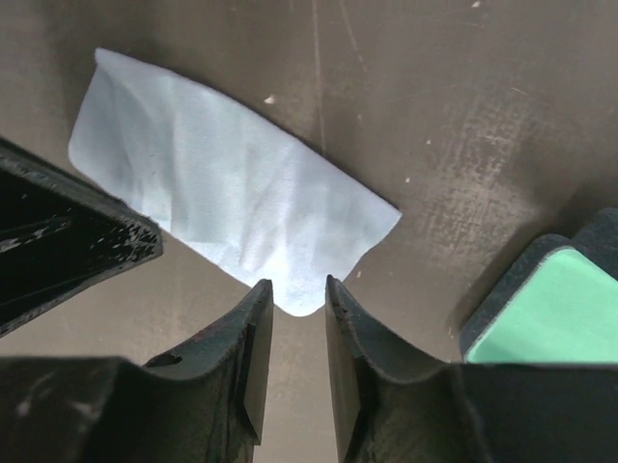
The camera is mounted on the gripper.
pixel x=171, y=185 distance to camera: 17 cm
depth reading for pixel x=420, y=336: 18 cm
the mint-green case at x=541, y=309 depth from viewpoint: 16 cm
